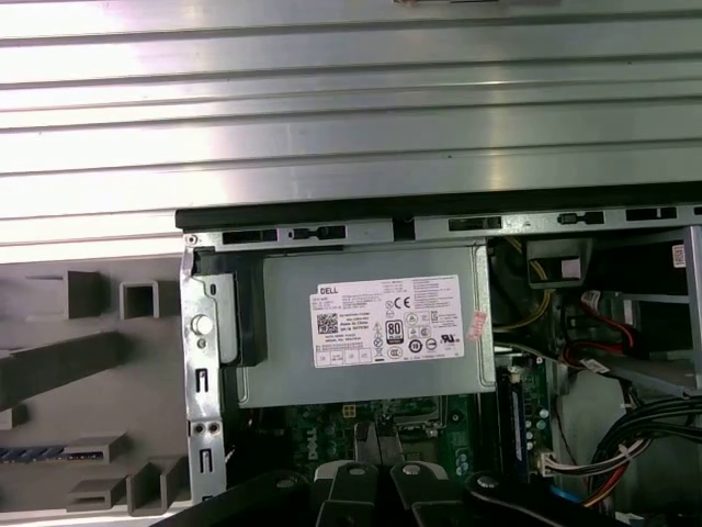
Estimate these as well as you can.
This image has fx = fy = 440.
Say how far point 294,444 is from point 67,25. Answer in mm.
419 mm
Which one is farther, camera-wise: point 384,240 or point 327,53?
point 327,53
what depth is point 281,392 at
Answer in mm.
221 mm
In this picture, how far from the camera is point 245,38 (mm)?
389 mm
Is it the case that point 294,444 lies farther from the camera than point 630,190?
yes
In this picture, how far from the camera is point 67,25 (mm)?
385 mm
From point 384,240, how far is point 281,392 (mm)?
93 mm
